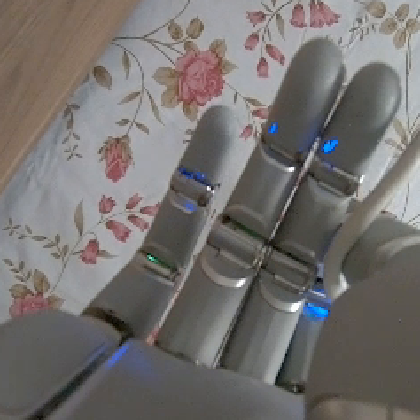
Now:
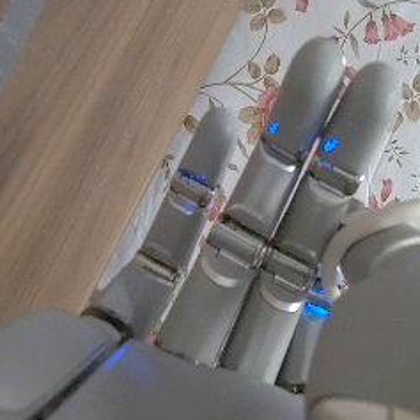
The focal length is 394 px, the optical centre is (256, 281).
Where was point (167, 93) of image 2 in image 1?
[64, 28]
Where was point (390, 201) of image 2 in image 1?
hidden
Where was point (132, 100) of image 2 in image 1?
[9, 20]
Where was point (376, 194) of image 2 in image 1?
hidden
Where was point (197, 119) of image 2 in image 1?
[109, 72]
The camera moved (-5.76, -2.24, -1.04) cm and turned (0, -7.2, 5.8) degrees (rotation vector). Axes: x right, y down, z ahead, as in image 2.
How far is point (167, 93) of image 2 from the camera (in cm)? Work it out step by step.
Same point in image 1: (64, 28)
Lens distortion: small, but non-square pixels can throw off triangulation
Estimated depth ≈ 36.6 cm
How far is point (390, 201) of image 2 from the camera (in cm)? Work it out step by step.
Same point in image 1: hidden, so can't triangulate
Estimated depth ≈ 46.1 cm
